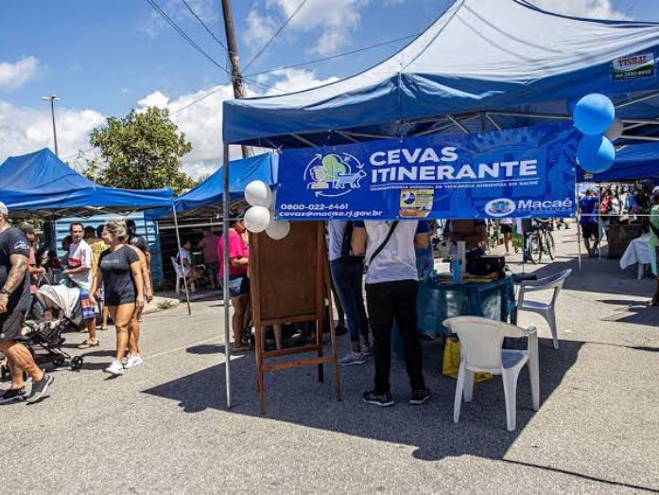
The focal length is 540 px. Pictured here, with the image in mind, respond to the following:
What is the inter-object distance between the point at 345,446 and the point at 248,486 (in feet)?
2.54

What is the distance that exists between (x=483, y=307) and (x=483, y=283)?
0.26 metres

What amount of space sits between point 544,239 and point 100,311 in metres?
11.3

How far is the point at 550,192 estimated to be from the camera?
3.45 meters

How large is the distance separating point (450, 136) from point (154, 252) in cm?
1370

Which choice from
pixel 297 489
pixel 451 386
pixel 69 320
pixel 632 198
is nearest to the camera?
pixel 297 489

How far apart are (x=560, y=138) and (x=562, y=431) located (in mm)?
2046

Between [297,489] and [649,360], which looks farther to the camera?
[649,360]

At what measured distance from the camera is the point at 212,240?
14213 millimetres

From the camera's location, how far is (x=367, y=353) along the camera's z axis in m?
5.91

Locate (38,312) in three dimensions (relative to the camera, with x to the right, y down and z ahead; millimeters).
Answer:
(-3662, 820, 6760)

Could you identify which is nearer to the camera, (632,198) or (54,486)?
(54,486)

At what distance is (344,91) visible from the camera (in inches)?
166

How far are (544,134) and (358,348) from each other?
10.4 feet

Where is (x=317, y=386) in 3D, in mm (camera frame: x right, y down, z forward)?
(-117, 1333, 5134)

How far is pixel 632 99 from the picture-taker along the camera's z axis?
4005mm

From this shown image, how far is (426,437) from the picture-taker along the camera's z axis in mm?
3805

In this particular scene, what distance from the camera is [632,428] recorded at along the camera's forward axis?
3.77 metres

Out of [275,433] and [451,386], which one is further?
[451,386]

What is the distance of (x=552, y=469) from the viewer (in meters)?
3.26

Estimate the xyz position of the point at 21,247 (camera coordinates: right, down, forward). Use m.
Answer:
(-2.86, 0.00, 4.98)

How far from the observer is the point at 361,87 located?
13.5ft

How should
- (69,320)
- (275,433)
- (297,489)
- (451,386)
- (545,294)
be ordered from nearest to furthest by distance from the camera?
(297,489) → (275,433) → (451,386) → (69,320) → (545,294)
